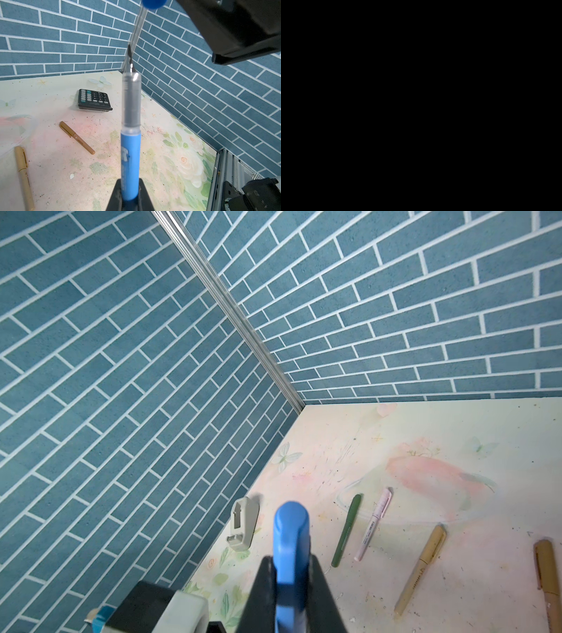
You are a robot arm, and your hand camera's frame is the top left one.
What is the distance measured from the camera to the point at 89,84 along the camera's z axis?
54.8 centimetres

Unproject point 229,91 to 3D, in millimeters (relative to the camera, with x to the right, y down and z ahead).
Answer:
(387, -56, 571)

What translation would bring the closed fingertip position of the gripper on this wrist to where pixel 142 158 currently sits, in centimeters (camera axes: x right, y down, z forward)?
(1.4, 10.5, 28.6)

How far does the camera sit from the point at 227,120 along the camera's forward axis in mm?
602

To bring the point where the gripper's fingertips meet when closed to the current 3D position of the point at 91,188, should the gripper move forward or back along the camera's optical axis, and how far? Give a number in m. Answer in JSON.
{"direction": "forward", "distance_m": 0.165}

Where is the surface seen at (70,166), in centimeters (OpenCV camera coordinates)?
(-17.4, 14.3, 26.8)

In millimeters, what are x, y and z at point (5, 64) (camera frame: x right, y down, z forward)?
(-441, -128, 353)

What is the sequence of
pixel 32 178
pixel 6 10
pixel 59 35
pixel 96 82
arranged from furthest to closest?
pixel 96 82
pixel 59 35
pixel 6 10
pixel 32 178

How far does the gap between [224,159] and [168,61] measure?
1.712 feet

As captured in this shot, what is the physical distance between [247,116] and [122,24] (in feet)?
2.33

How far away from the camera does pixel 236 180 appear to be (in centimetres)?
49.5

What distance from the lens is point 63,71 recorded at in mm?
520

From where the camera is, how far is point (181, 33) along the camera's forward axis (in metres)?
0.62

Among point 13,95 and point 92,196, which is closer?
point 92,196

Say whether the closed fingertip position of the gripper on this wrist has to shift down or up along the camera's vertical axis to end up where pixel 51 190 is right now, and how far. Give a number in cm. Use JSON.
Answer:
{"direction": "down", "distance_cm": 10.9}

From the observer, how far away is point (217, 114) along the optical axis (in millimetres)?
618

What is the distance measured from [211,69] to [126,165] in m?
0.64

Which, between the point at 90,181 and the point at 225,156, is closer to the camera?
the point at 90,181

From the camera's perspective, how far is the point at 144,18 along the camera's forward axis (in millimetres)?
700

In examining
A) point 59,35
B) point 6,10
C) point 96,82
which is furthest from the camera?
point 96,82

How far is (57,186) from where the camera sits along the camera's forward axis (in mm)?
228

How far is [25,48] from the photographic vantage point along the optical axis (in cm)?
37.5

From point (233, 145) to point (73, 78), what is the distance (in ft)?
2.70

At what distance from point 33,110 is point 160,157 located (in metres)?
0.44

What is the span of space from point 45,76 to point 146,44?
54.9cm

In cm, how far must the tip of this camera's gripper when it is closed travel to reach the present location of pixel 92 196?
22.8
